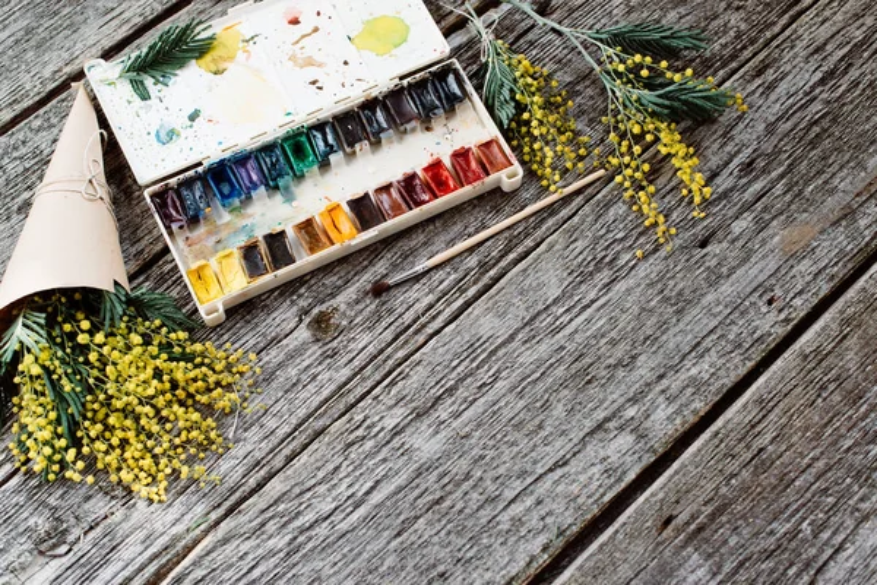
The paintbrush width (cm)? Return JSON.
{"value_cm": 0.5}
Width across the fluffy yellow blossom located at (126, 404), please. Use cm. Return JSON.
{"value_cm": 13.2}
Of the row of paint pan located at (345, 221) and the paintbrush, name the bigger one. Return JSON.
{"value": "row of paint pan"}
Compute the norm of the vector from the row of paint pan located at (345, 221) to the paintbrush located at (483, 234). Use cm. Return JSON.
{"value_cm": 8.3}
